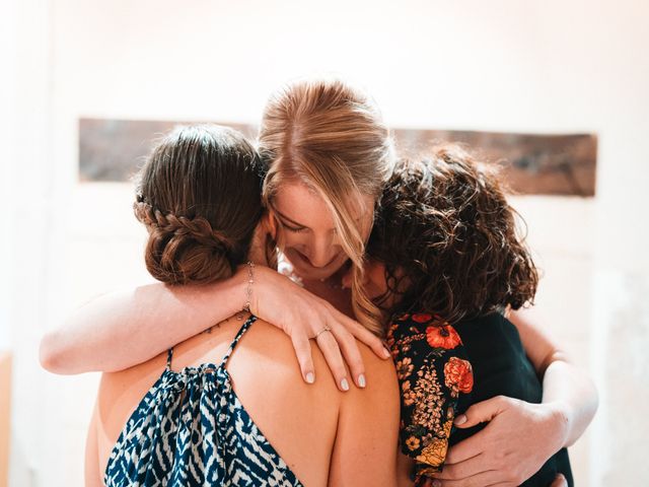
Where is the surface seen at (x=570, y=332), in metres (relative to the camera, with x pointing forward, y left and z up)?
(2.58, -1.09, -0.39)

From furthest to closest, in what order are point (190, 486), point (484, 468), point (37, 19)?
1. point (37, 19)
2. point (484, 468)
3. point (190, 486)

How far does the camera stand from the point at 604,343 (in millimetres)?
2553

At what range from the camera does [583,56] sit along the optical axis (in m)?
2.48

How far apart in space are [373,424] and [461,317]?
0.29 m

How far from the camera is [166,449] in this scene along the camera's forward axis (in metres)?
0.98

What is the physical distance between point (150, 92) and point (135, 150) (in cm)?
25

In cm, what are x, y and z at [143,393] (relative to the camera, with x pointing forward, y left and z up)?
(101, 32, -26)

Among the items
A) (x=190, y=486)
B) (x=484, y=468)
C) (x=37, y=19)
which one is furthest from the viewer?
(x=37, y=19)

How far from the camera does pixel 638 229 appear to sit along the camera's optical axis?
8.39 feet

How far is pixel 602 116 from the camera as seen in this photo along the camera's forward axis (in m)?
2.51

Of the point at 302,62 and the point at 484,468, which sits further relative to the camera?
the point at 302,62

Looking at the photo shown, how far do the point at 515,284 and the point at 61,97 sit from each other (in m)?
2.01

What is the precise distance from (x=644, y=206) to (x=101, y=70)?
239 cm

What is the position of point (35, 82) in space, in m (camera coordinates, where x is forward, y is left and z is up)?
(2.34, 1.16, 0.65)

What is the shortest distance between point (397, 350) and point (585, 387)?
590mm

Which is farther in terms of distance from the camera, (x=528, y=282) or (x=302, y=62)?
(x=302, y=62)

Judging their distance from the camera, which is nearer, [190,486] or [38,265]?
[190,486]

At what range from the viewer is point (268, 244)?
1.18 m

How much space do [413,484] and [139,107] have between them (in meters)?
1.89

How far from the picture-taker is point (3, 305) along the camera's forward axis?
237 centimetres

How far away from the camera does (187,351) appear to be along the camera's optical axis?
3.33 ft

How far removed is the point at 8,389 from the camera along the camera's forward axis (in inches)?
88.7
